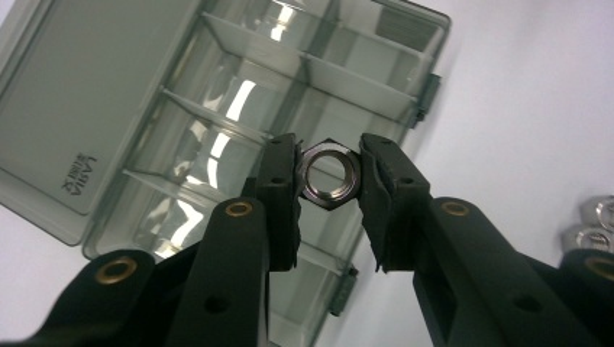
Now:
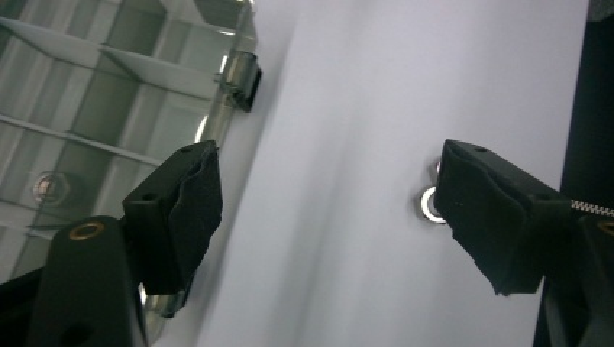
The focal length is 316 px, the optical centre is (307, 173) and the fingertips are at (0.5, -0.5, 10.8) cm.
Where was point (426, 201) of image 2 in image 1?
[580, 238]
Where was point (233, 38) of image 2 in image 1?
[423, 60]
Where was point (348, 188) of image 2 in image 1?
[498, 215]
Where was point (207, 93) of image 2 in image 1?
[391, 111]
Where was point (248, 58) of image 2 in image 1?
[436, 82]
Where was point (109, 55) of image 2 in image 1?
[306, 62]
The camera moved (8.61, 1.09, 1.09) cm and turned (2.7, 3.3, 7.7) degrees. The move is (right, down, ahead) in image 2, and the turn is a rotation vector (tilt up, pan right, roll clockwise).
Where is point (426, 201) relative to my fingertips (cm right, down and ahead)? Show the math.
Match in image 1: (580, 238)
Lens distortion: small
Without the rotation = (580, 238) rotated by (-2.7, -3.3, -7.7) degrees = (559, 215)
Disparity in x = 559 - 426 = 133 px
Pixels from centre = 559 - 307 = 252 px
Depth = (focal length * move right - pixels from centre * move ahead) / disparity = (316 * 8.61 - 252 * 1.09) / 133 = (2720.76 - 274.68) / 133 = 2446.08 / 133 = 18.4 cm
Right of the camera = (x - centre x) * depth / focal length = (426 - 307) * 18.4 / 316 = 6.9 cm
Down from the camera = (y - centre y) * depth / focal length = (201 - 173) * 18.4 / 316 = 1.6 cm
From the fingertips = (right, down, depth) - fingertips = (6.9, 1.6, 18.4) - (0.5, -0.5, 10.8) = (6.4, 2.1, 7.6) cm
Would closing now pinch that exact spot? no
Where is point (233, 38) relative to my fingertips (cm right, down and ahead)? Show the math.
Match in image 1: (423, 60)
Lens distortion: small
Without the rotation = (423, 60) rotated by (-2.7, -3.3, -7.7) degrees = (387, 66)
Disparity in x = 387 - 233 = 154 px
Pixels from centre = 387 - 307 = 80 px
Depth = (focal length * move right - pixels from centre * move ahead) / disparity = (316 * 8.61 - 80 * 1.09) / 154 = (2720.76 - 87.2) / 154 = 2633.56 / 154 = 17.1 cm
Right of the camera = (x - centre x) * depth / focal length = (233 - 307) * 17.1 / 316 = -4.0 cm
Down from the camera = (y - centre y) * depth / focal length = (38 - 173) * 17.1 / 316 = -7.3 cm
From the fingertips = (right, down, depth) - fingertips = (-4.0, -7.3, 17.1) - (0.5, -0.5, 10.8) = (-4.5, -6.8, 6.3) cm
Would closing now pinch that exact spot? no
